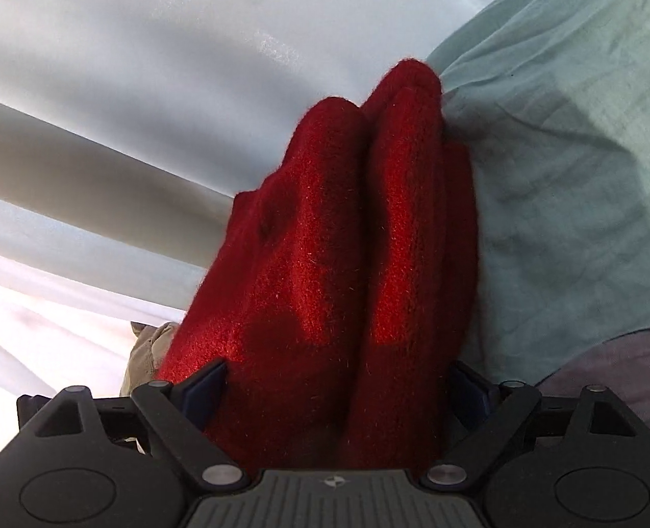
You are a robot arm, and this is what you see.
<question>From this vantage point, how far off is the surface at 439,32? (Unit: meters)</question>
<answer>0.256 meters</answer>
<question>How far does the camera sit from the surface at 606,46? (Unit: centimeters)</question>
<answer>11.0 centimeters</answer>
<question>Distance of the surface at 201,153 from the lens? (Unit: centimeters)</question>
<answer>36.4 centimeters</answer>
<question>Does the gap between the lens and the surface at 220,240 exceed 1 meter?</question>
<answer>No</answer>
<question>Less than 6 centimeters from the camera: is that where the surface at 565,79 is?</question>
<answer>No</answer>
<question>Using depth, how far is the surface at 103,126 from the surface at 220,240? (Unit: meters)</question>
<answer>0.218 meters</answer>
